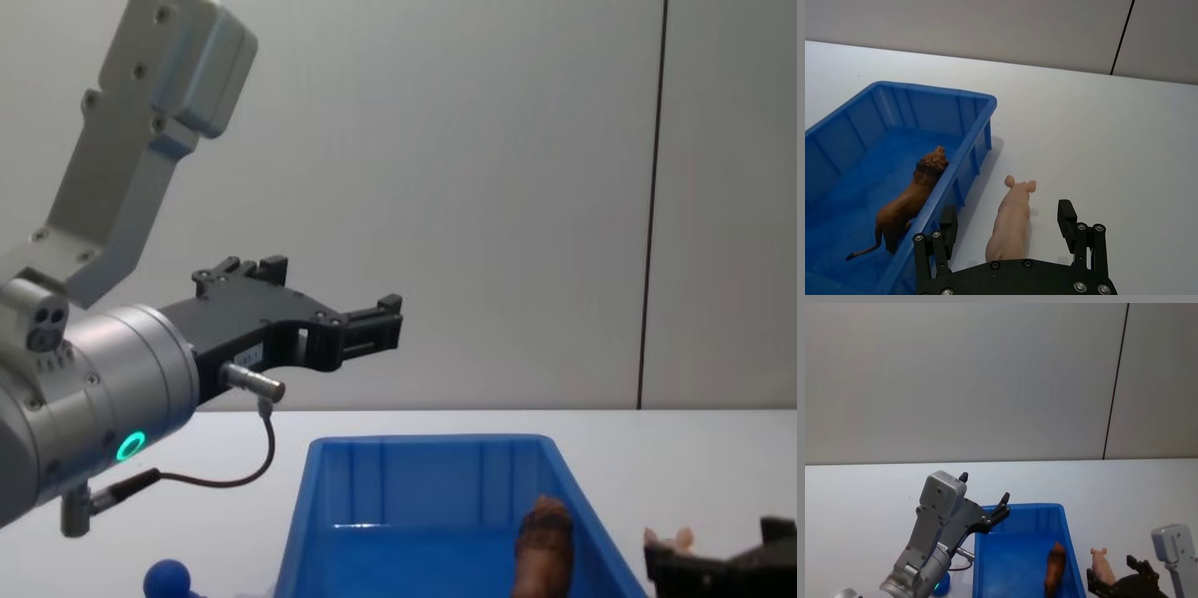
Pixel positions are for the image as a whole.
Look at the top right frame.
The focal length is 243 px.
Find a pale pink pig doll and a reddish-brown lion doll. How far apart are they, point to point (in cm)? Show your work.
Pale pink pig doll: at (1013, 212), depth ≈ 20.4 cm
Reddish-brown lion doll: at (914, 197), depth ≈ 21.3 cm
Offset across the image ≈ 8.7 cm
Depth offset = 21.3 − 20.4 = 0.9 cm
Total distance = √(offset across the image² + depth offset²) = √(8.7² + 0.9²) = 8.7 cm
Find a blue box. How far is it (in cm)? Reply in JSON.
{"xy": [863, 129], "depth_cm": 31.5}
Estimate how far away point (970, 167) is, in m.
0.270
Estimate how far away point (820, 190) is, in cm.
26.7
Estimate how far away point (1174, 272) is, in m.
0.213
